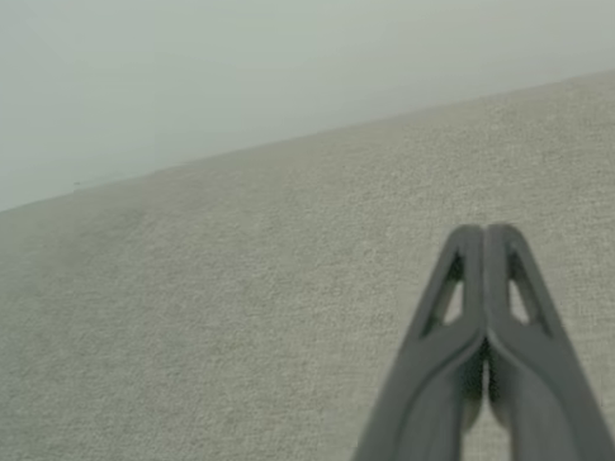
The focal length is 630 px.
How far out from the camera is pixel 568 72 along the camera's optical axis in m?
0.602

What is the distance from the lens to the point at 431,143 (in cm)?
43.6

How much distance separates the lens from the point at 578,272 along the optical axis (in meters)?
0.273

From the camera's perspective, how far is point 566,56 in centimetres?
59.1

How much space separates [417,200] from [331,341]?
0.368ft

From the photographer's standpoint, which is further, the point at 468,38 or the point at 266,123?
the point at 266,123

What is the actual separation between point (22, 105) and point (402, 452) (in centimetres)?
89.1

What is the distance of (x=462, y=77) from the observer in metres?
0.645

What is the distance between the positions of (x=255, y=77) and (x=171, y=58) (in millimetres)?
96

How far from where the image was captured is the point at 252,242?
16.64 inches

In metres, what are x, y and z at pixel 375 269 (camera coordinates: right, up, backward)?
(0.037, -0.021, -0.343)

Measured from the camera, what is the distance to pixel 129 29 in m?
0.744

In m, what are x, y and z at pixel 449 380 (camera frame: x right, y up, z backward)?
(0.016, -0.018, -0.072)

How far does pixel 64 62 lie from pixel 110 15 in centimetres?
9.8

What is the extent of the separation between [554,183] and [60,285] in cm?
35.0

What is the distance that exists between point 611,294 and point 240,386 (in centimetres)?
18.2

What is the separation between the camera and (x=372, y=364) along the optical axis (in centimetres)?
29.1

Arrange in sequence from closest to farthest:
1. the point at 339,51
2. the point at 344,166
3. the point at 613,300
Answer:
the point at 613,300
the point at 344,166
the point at 339,51

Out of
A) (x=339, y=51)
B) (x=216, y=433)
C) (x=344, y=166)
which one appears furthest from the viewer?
(x=339, y=51)

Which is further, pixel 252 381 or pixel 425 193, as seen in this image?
pixel 425 193

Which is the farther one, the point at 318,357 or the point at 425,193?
the point at 425,193

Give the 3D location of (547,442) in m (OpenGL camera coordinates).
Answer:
(0.025, -0.023, -0.062)

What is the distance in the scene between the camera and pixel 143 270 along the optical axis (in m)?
0.455
